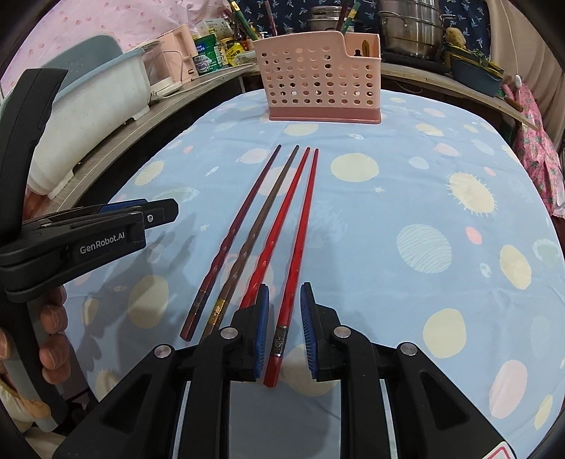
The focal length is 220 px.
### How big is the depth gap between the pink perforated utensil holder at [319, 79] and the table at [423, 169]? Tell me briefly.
Close to 53 millimetres.

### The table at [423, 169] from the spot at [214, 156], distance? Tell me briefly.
Estimated: 270 millimetres.

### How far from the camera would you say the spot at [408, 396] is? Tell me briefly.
Depth: 45 millimetres.

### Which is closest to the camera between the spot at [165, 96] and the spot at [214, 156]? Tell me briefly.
Closer: the spot at [214, 156]

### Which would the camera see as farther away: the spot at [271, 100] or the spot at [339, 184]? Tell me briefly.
The spot at [271, 100], by depth.

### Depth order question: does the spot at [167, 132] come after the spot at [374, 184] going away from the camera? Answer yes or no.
Yes

